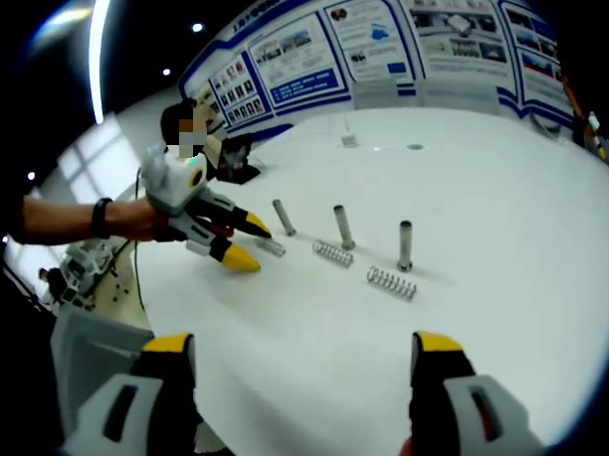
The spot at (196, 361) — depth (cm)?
17.9 cm.
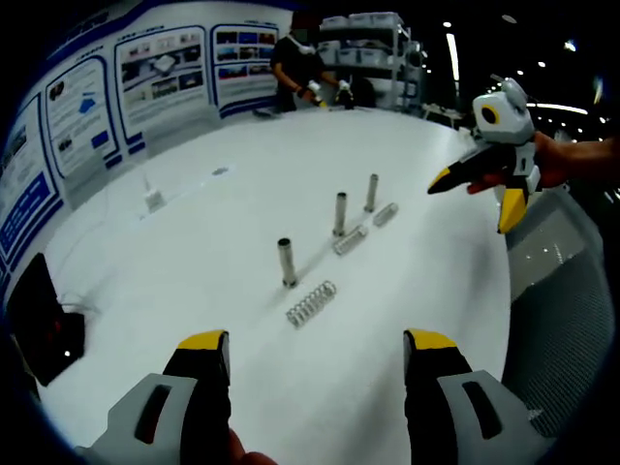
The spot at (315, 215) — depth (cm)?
29.5 cm.
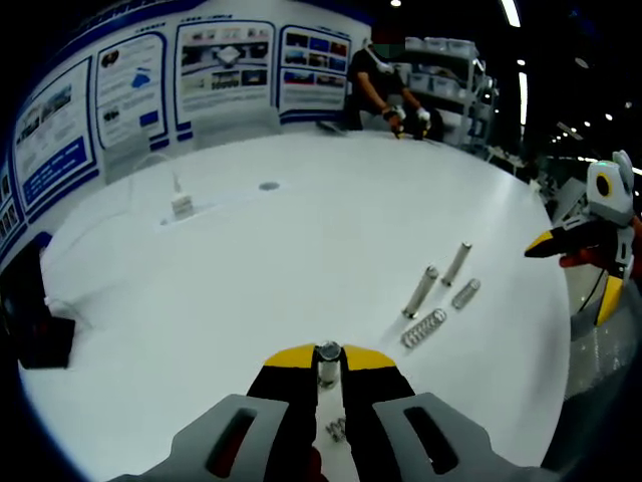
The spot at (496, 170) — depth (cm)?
96.0 cm.
